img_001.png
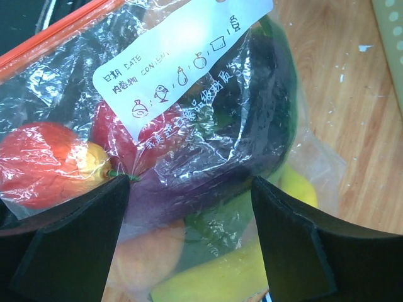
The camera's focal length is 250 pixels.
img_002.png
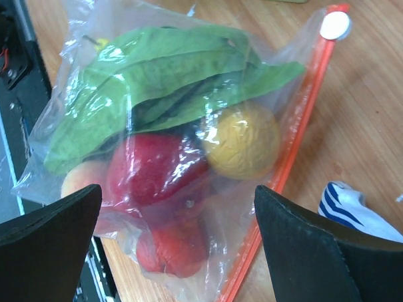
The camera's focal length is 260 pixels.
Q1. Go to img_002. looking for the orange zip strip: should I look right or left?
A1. right

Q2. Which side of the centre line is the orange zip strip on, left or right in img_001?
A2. left

